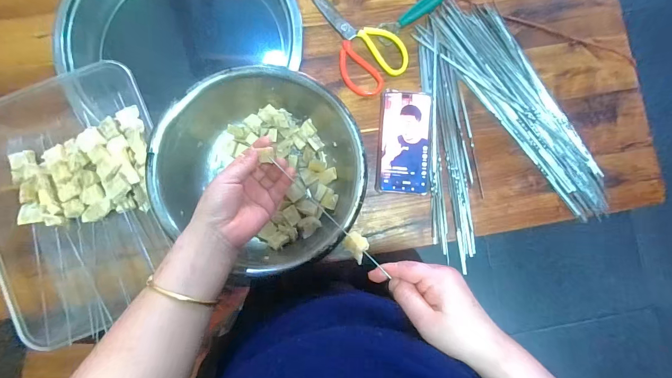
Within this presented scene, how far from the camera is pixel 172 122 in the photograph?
0.436 m

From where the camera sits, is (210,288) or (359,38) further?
(359,38)

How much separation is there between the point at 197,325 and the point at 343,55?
1.416 feet

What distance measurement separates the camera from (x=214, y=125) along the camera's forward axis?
19.90 inches

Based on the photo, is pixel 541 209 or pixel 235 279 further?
pixel 541 209

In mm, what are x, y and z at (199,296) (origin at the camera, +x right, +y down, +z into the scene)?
(-140, 110, 341)

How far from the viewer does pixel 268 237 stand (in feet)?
1.647

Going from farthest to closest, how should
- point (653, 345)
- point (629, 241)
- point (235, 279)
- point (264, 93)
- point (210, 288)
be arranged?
point (629, 241) → point (653, 345) → point (264, 93) → point (235, 279) → point (210, 288)

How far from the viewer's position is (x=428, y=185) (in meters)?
0.528

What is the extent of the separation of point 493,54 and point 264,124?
38.8 cm

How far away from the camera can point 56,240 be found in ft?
1.601

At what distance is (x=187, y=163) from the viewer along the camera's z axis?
47.8cm

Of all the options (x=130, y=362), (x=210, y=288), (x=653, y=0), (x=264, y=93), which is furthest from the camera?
(x=653, y=0)

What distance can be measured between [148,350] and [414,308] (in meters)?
0.246

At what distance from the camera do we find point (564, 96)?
1.821ft

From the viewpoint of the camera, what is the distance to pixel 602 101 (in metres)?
0.555

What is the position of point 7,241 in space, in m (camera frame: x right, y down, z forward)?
(-0.489, 0.078, 0.496)

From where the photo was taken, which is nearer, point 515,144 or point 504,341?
point 504,341

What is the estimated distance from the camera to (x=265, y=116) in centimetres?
50.8

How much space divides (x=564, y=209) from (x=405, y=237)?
26.5 cm

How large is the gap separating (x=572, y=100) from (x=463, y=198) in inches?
9.93

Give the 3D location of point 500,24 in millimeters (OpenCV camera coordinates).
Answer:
(271, -272, 551)

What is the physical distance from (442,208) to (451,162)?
75 millimetres
